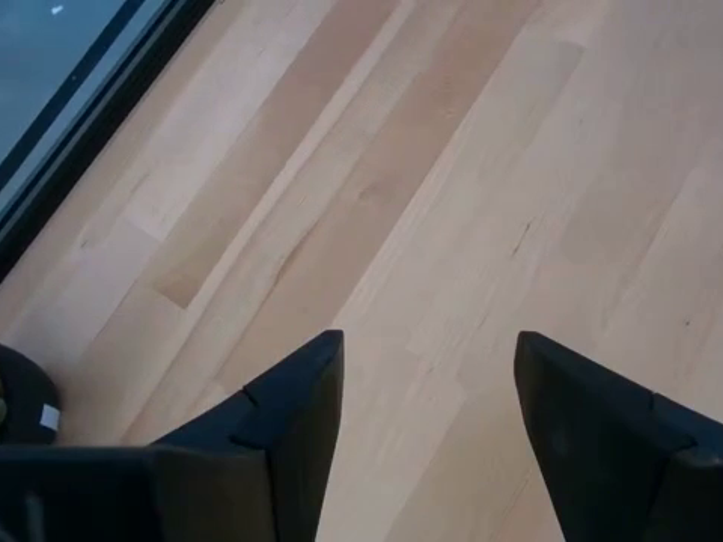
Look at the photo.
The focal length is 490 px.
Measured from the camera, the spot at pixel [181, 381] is 0.325 m away.
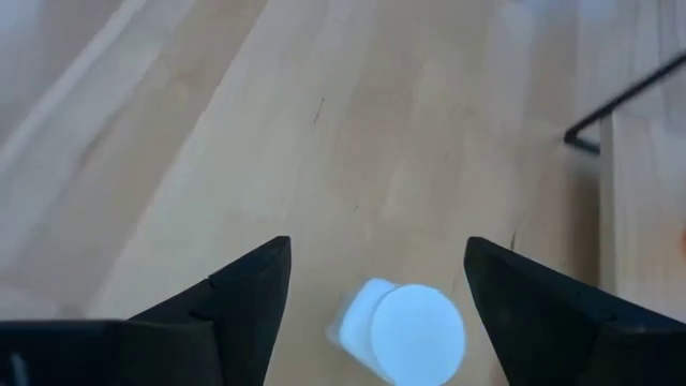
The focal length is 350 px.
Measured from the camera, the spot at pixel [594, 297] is 0.066 m away.
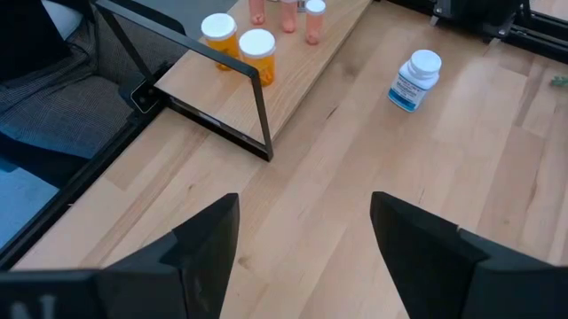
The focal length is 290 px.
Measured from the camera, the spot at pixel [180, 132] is 0.440 m away.
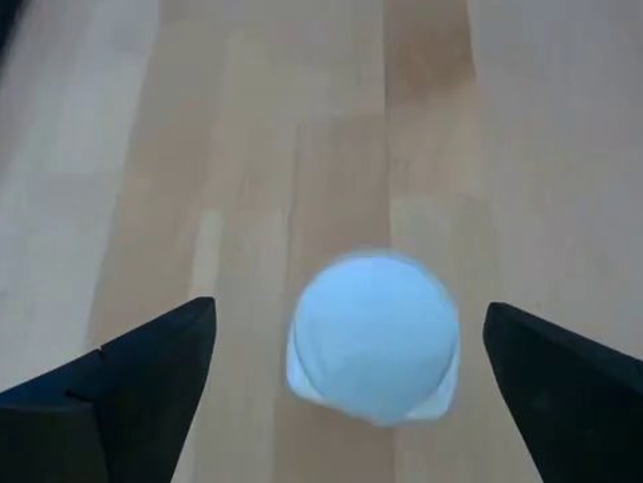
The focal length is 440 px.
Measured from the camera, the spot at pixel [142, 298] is 0.204 m away.
